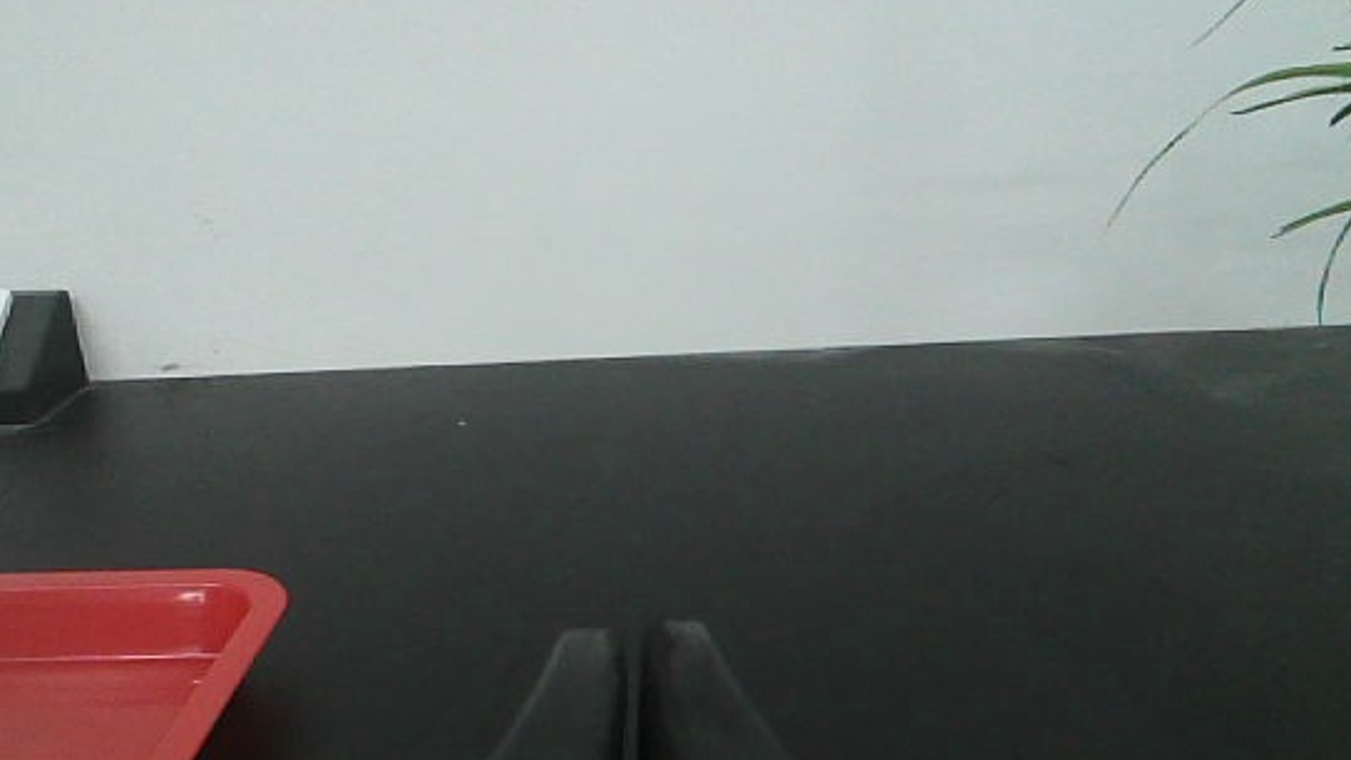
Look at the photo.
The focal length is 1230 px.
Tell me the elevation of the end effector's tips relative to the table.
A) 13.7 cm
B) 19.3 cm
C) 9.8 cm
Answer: B
